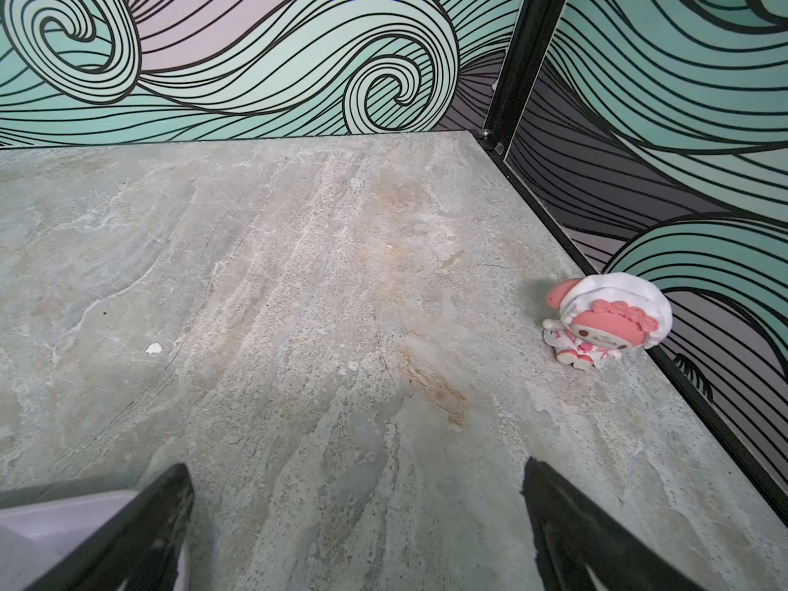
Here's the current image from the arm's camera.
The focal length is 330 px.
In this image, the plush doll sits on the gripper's right.
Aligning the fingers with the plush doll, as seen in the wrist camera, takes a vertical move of 4 mm up.
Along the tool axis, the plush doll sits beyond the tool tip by 85 mm.
